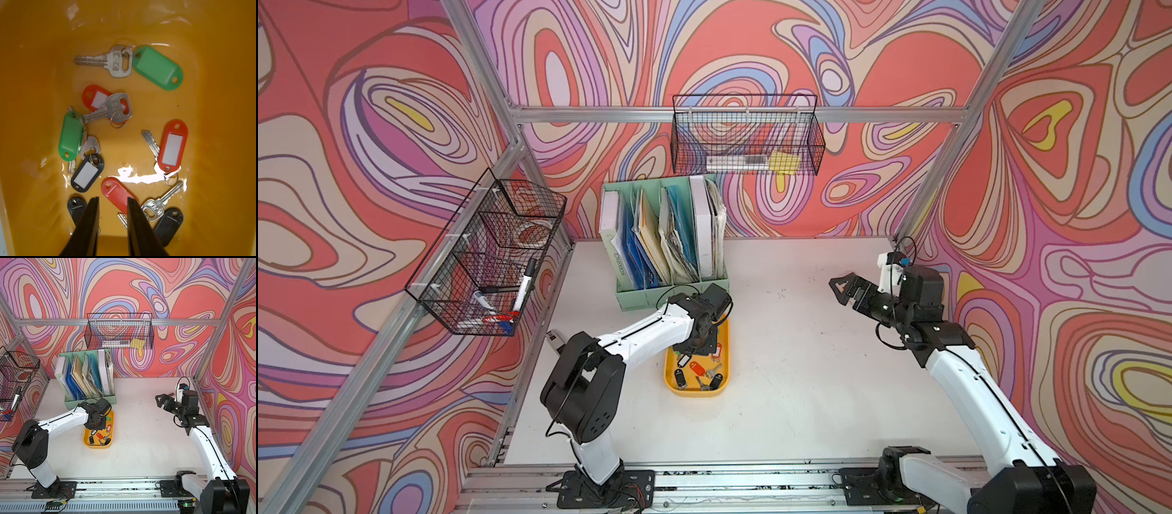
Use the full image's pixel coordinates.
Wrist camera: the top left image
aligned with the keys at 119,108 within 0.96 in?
No.
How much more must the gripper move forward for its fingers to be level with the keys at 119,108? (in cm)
That'd be 6.8 cm.
